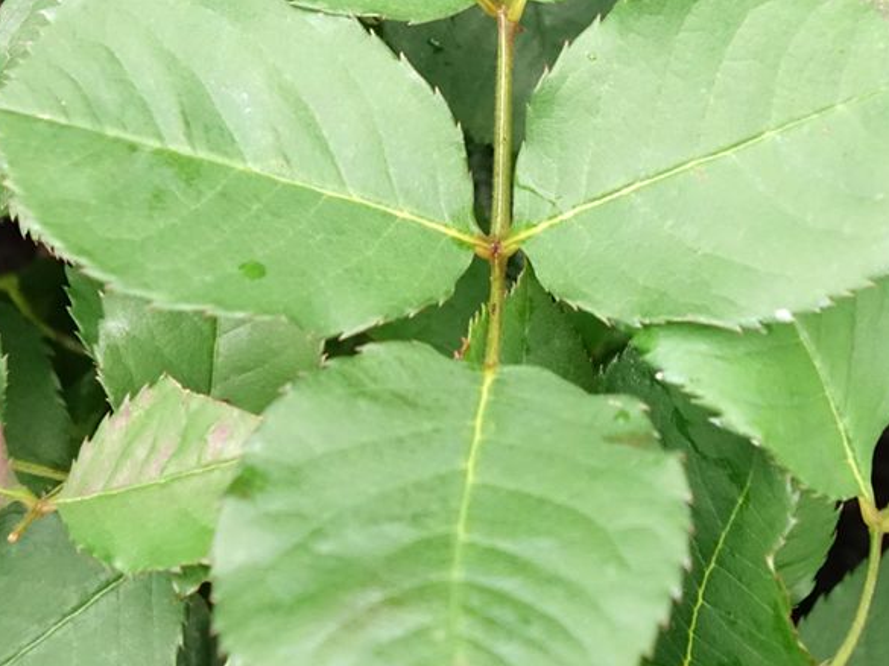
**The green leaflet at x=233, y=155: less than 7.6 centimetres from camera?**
no

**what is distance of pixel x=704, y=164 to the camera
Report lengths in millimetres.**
Close to 172 millimetres.

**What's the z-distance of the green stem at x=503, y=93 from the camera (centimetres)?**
It's about 18.8 centimetres away.

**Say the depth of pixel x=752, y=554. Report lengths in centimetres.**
About 18.3 centimetres from the camera.

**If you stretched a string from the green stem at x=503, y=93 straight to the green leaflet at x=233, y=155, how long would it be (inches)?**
They're about 1.2 inches apart.

